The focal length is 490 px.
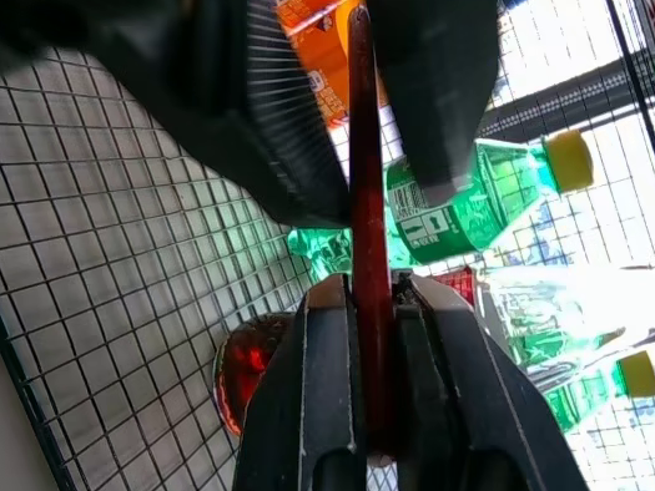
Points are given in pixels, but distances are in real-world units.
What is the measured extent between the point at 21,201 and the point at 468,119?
0.136 m

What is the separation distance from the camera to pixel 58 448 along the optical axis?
0.134m

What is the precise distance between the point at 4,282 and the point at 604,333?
178 mm

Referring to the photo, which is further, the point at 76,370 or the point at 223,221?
the point at 223,221

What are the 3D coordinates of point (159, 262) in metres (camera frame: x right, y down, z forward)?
(-0.066, 0.007, 0.193)

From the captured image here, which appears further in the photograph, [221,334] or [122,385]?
[221,334]

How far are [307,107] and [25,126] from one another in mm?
121

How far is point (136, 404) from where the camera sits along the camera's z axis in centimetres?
16.3

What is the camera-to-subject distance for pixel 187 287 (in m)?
0.204

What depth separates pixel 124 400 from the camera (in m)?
0.158

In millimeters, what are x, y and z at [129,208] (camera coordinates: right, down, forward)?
(-76, -14, 187)

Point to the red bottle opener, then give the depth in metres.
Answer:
(363, 208), 0.090 metres

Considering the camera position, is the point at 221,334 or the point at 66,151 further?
the point at 221,334

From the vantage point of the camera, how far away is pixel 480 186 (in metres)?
0.232

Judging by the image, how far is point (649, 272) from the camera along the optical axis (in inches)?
6.20

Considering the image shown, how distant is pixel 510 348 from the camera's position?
0.529 feet

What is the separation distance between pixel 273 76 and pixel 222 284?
0.548 ft

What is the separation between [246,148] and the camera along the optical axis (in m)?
0.066
